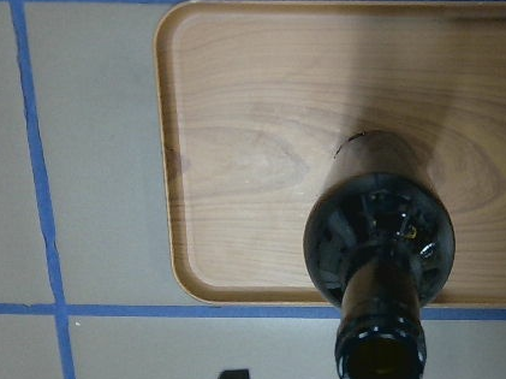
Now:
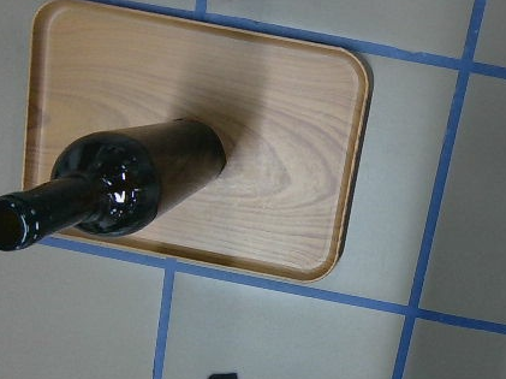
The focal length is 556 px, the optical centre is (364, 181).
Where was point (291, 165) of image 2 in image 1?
[505, 164]
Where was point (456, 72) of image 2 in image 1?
out of view
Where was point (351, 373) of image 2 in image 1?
out of view
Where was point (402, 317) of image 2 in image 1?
out of view
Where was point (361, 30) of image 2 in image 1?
out of view
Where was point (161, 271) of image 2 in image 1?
hidden
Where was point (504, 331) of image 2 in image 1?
out of view
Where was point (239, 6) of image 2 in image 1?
out of view
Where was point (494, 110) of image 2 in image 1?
out of view
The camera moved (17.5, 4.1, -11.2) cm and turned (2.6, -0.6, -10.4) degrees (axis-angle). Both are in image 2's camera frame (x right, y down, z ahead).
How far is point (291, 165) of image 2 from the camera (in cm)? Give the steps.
Same point in image 1: (505, 164)
Lens distortion: small
Without the rotation = (505, 164) rotated by (-2.6, 0.6, 10.4) degrees = (510, 215)
Parallax in x = 510 - 291 = 219 px
Pixels from centre = 510 - 364 = 146 px
Depth = (focal length · move right - pixels from centre · move ahead) / parallax = (556 · 17.5 - 146 · (-11.2)) / 219 = (9730 - (-1635.2)) / 219 = 11365.2 / 219 = 51.9 cm
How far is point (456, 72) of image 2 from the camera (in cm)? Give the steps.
Same point in image 1: out of view, so can't triangulate
Depth ≈ 49.6 cm
